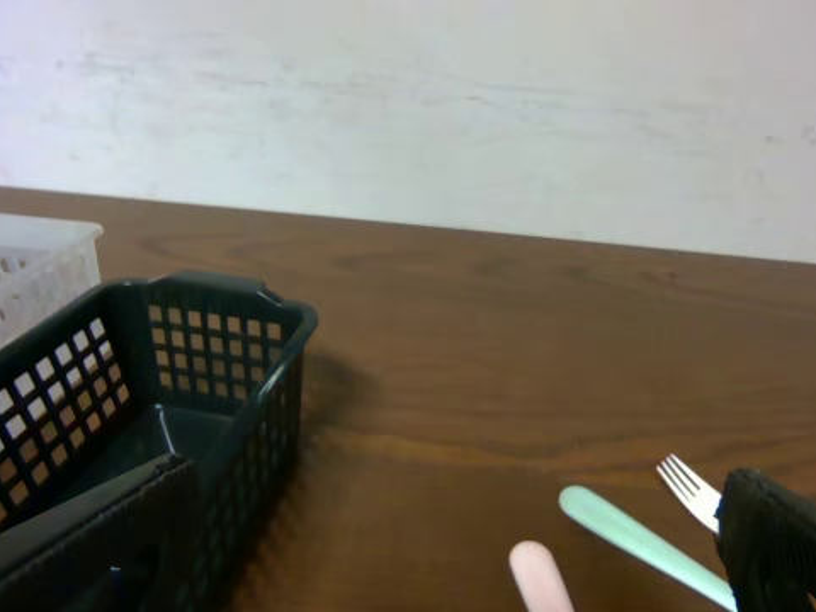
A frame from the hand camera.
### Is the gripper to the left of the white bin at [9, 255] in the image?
no

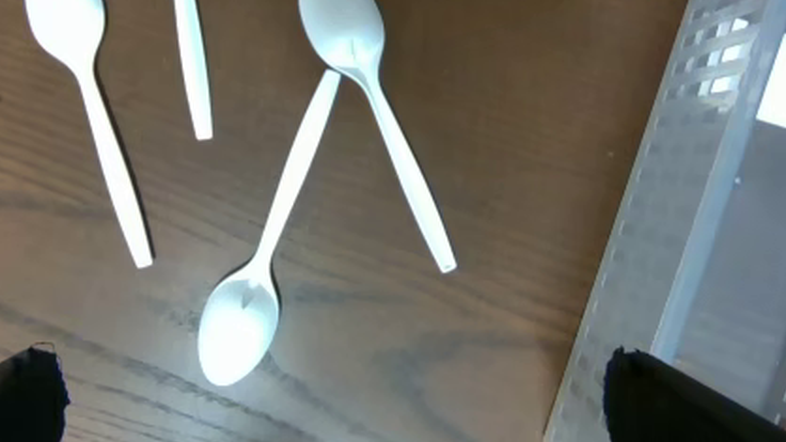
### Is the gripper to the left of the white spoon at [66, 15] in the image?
no

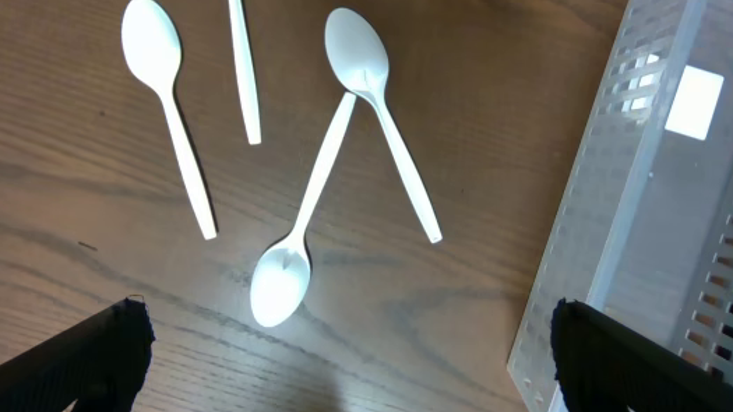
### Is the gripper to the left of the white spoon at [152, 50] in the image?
no

